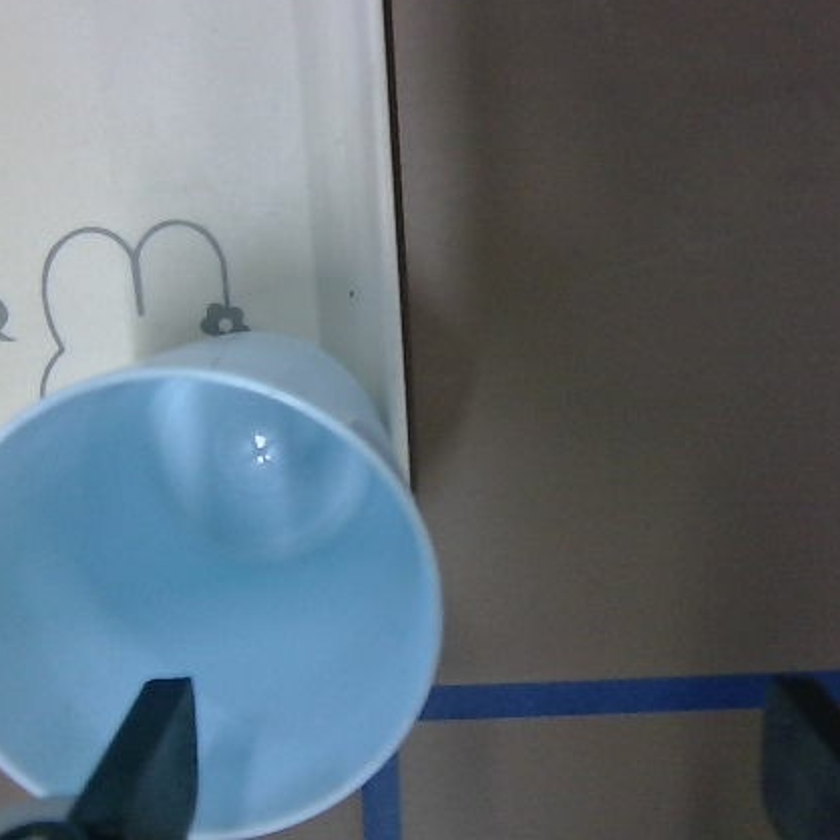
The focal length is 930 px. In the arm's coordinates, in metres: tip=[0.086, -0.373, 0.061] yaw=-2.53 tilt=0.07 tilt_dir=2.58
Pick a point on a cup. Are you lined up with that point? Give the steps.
Cup: pixel (179, 597)
Where the gripper would land: (461, 546)
Error right in the image ~ -0.062 m
Error up in the image ~ 0.003 m
Image right, in the arm's axes = (cos(yaw), sin(yaw)) = (cos(-2.53), sin(-2.53)) = (-0.819, -0.574)
Image up, in the arm's axes = (-sin(yaw), cos(yaw)) = (0.574, -0.819)
Move = error right * image right + error up * image up = -0.062 * (-0.819, -0.574) + 0.003 * (0.574, -0.819) = (0.052, 0.033) m
Goal = tip + move = (0.086, -0.373) + (0.052, 0.033) = (0.138, -0.340) m
Distance to move = sqrt(0.052**2 + 0.033**2) = 0.062 m
Lined up (within 0.02 m)? 0.062 >= 0.02, so no
